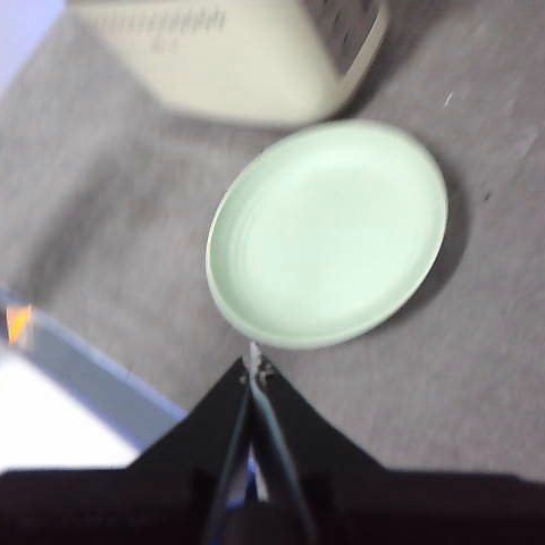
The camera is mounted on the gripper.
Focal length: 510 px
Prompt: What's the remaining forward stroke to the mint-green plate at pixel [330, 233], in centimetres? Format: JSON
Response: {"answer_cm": 28.9}

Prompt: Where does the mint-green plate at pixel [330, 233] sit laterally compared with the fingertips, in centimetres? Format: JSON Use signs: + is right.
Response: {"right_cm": 6.5}

